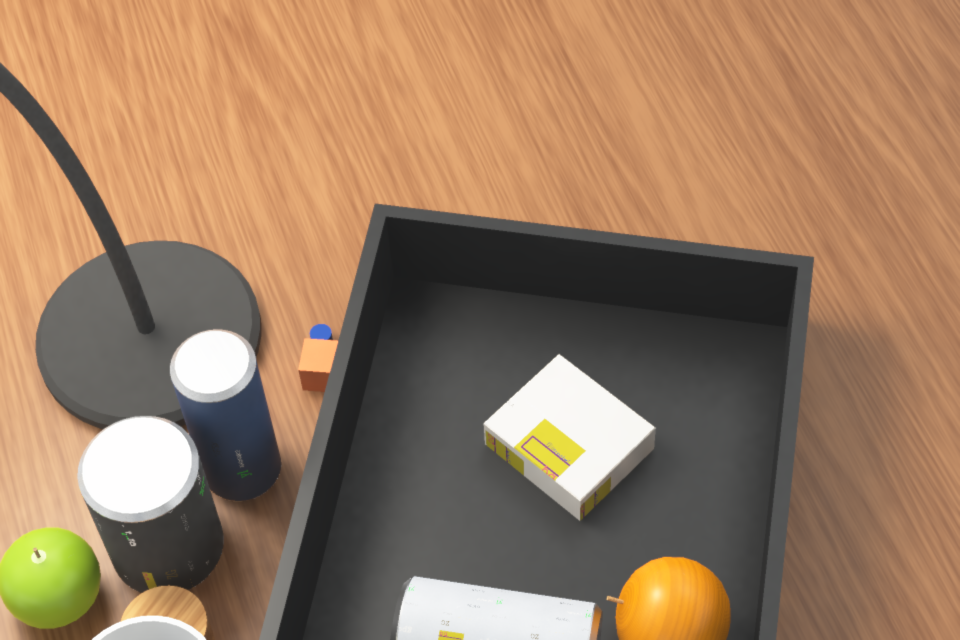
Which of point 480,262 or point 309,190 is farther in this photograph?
point 309,190

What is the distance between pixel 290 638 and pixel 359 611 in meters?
0.062

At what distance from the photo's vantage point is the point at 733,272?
1263mm

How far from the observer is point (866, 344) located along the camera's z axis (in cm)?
129.8

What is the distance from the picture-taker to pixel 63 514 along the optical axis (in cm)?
124.6

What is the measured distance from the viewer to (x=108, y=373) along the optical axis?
4.217 ft

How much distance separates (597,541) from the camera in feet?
3.992

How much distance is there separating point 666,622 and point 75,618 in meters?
0.371

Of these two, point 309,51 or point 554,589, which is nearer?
point 554,589

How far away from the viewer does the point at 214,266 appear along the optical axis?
1.333 metres

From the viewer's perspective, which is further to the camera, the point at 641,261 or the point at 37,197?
the point at 37,197

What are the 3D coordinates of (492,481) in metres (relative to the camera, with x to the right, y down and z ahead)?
(0.008, 0.107, 1.244)

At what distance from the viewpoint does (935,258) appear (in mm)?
1336

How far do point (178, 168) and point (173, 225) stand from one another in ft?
0.176

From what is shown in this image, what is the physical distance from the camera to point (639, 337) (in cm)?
130.4

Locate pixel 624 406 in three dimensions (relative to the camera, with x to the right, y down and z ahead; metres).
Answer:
(0.096, 0.057, 1.240)

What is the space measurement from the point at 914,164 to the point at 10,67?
70.0 cm
